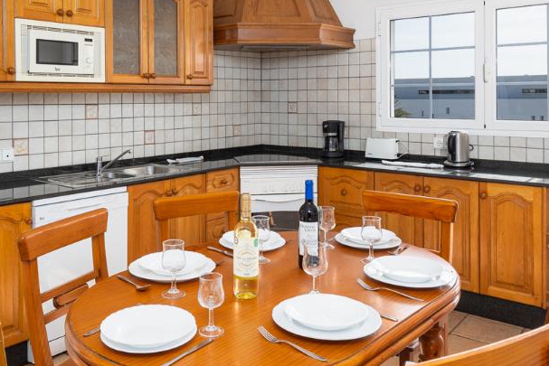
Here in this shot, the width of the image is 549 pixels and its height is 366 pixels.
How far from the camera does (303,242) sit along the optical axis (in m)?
1.78

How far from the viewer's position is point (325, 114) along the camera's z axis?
4.57m

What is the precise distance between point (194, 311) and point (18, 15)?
201 centimetres

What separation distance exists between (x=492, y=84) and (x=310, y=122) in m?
1.46

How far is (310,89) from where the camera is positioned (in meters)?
4.63

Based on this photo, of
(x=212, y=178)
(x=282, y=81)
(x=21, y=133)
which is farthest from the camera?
(x=282, y=81)

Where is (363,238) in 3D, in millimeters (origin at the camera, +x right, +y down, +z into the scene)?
(331, 197, 2207)

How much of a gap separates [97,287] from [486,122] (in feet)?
9.78

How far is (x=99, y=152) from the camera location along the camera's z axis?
3.63 meters

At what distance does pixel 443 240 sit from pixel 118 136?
7.62 feet

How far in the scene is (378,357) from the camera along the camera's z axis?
1.44 meters

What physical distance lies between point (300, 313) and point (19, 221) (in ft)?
5.71

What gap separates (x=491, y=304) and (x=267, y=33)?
2267 millimetres

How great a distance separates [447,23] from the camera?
3948 millimetres

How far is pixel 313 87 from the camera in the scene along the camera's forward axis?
4.61 meters

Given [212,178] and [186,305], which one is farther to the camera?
[212,178]

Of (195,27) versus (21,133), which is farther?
(195,27)

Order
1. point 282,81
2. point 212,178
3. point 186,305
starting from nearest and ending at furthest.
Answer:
point 186,305, point 212,178, point 282,81

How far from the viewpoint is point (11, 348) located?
2837 mm

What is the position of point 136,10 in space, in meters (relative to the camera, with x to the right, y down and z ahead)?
(-0.89, -1.11, 3.39)

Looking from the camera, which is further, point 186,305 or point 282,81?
point 282,81

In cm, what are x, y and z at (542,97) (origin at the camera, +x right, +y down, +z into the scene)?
(171, -58, 366)

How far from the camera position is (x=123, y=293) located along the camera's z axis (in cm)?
172
